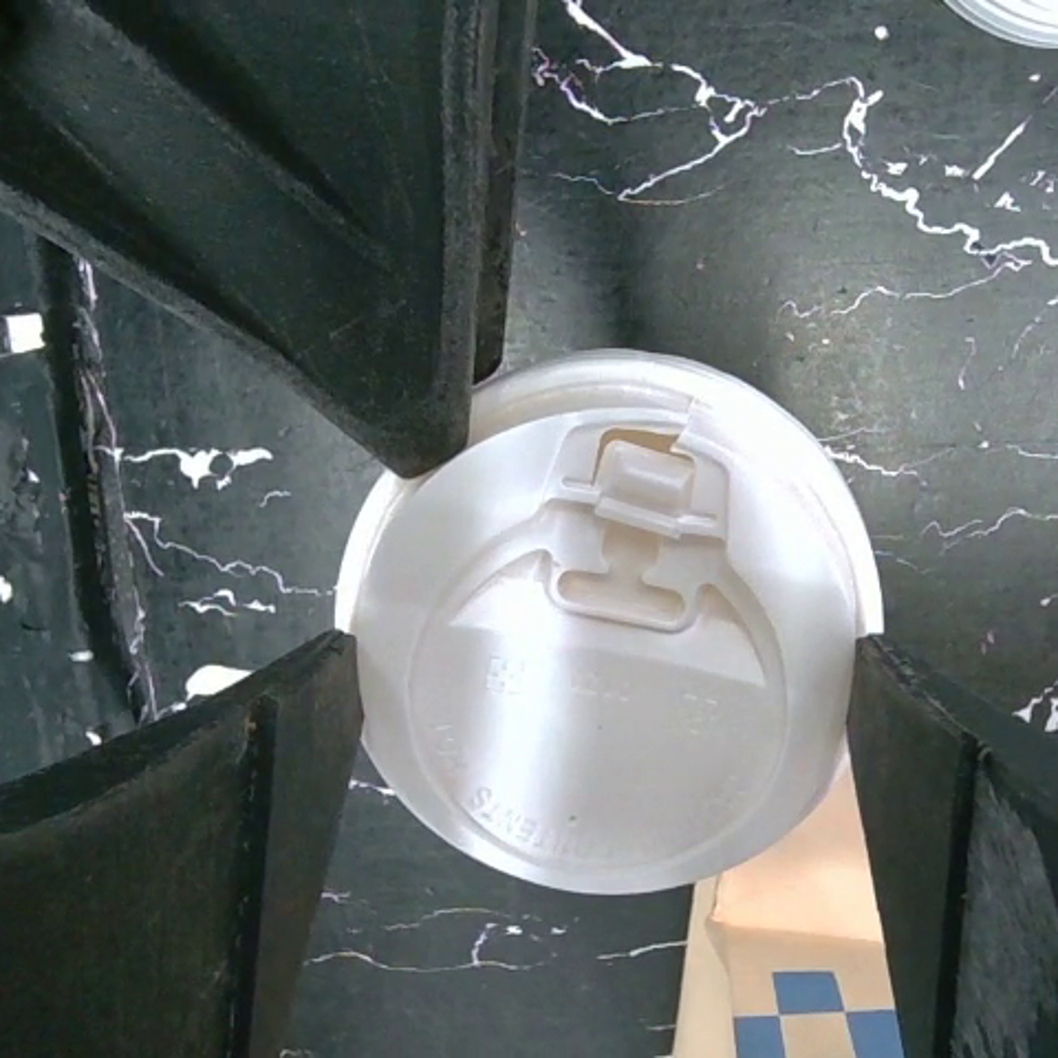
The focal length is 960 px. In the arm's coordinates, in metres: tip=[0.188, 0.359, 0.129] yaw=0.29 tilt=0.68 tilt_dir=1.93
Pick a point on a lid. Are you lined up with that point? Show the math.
Lid: pixel (607, 585)
Where the gripper would land if it went straight down: (601, 651)
Offset right in the image ≈ 0.002 m
Offset up in the image ≈ 0.012 m
Image right, in the arm's axes = (cos(yaw), sin(yaw)) = (cos(0.29), sin(0.29)) = (0.958, 0.286)
Image up, in the arm's axes = (-sin(yaw), cos(yaw)) = (-0.286, 0.958)
Move = offset right * image right + offset up * image up = 0.002 * (0.958, 0.286) + 0.012 * (-0.286, 0.958) = (-0.002, 0.012) m
Target = tip + move = (0.188, 0.359) + (-0.002, 0.012) = (0.186, 0.371) m
Distance to move = sqrt((-0.002)^2 + 0.012^2) = 0.012 m
Lined up (within 0.02 m)? 0.012 < 0.02, so yes
